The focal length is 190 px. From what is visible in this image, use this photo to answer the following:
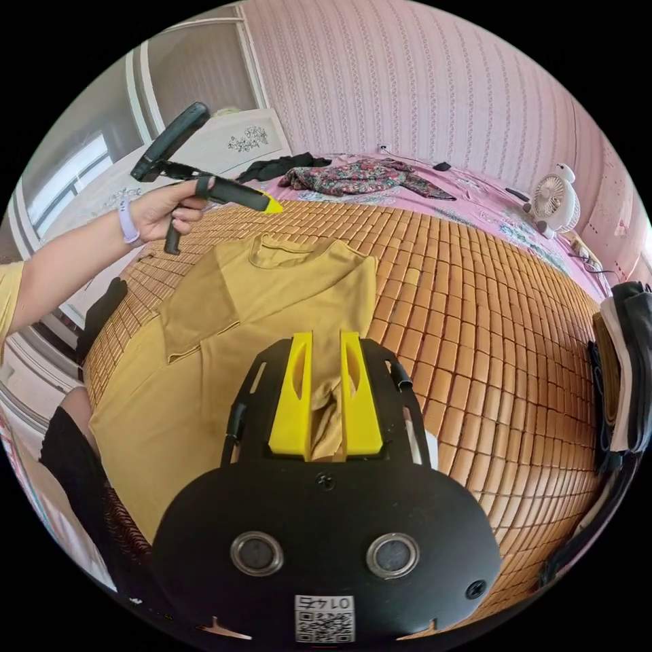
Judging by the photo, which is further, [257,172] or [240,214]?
[257,172]

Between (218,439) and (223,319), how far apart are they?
0.173 metres

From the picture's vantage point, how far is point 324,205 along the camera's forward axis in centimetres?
45.3

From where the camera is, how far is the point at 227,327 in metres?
0.260

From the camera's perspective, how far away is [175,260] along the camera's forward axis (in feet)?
1.415

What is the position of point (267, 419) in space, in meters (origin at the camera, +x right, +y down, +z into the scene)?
(-0.023, 0.033, 0.066)

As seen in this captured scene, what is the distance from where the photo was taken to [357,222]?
37.0 centimetres

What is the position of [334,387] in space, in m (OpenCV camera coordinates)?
(0.008, 0.057, 0.192)

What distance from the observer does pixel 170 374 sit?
0.741 feet

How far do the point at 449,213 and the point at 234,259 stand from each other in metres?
0.526

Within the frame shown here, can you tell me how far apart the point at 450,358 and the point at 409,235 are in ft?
0.845

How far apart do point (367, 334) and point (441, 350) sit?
9.1cm

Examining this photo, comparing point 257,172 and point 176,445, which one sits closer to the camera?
point 176,445

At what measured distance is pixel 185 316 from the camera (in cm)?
28.8

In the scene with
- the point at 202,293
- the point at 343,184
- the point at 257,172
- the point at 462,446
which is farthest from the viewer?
the point at 257,172

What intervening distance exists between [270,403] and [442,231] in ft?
1.438

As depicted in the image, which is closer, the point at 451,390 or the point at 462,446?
the point at 462,446

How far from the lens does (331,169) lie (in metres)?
0.534

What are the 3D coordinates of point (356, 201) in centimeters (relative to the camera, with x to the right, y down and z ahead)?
(8.3, -36.1, 45.1)

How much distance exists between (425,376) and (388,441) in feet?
0.498

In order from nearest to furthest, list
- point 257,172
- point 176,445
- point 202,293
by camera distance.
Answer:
point 176,445, point 202,293, point 257,172

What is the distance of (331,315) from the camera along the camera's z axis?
24.6 centimetres

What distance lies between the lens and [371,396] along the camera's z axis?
0.074 meters
